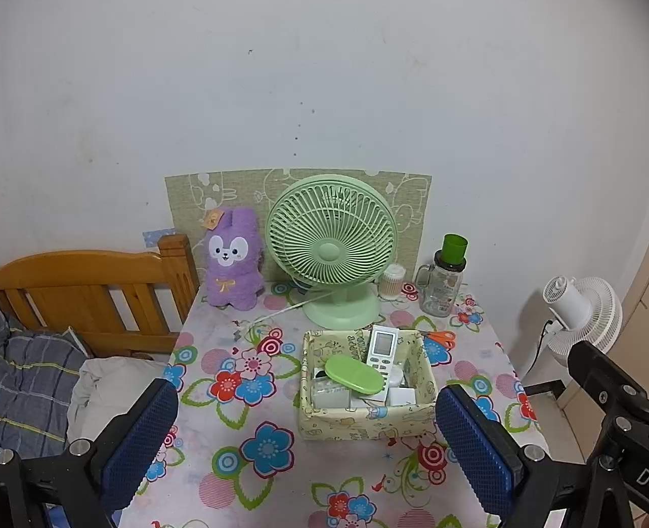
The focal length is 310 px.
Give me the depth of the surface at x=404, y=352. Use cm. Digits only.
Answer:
53
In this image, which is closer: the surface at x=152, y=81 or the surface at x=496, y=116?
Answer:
surface at x=152, y=81
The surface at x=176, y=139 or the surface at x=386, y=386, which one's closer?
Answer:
surface at x=386, y=386
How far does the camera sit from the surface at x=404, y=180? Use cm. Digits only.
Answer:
67
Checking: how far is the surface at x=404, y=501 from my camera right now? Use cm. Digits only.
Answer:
34
